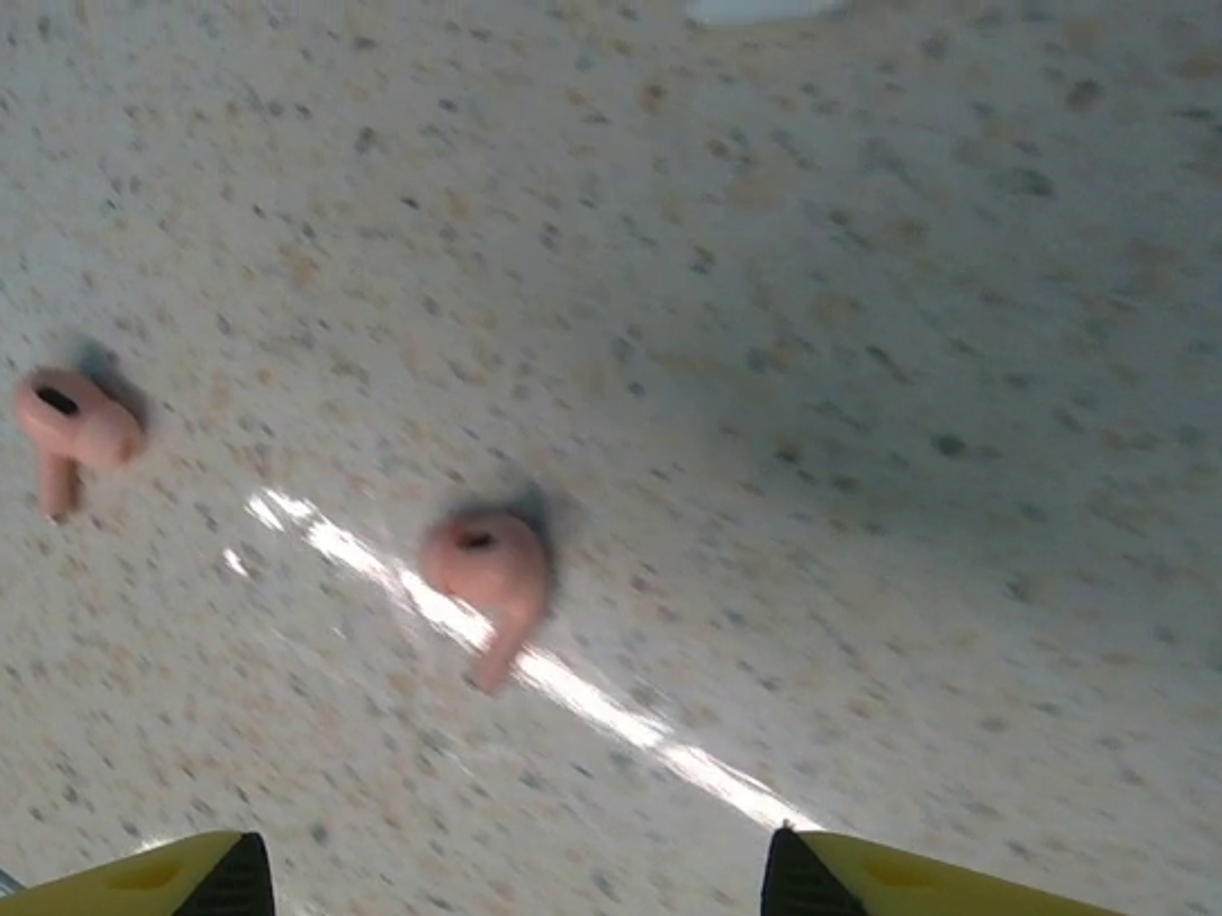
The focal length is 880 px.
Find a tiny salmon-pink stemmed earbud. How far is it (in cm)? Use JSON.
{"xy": [75, 426], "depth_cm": 16.0}
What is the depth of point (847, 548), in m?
0.137
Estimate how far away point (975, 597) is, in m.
0.133
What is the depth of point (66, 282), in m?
0.166
